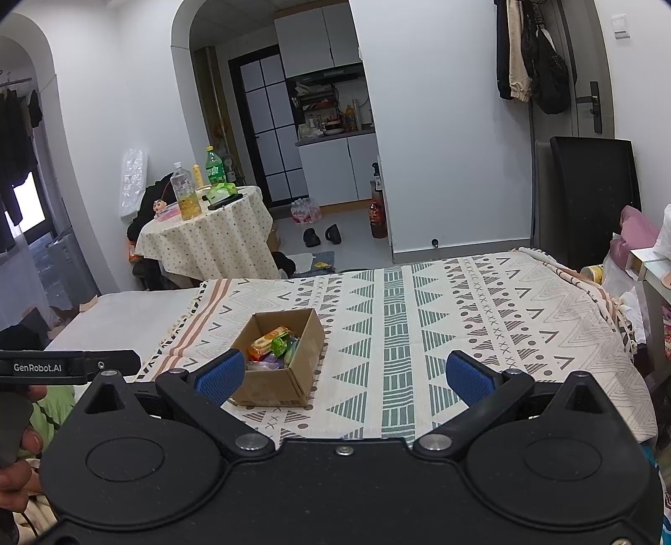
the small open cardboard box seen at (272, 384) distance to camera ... 19.8 in
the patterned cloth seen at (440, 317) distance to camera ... 27.4 in
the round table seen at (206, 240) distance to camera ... 43.3 in
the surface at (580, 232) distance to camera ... 28.3 in
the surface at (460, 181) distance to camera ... 65.4 in
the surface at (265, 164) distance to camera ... 135.0 in
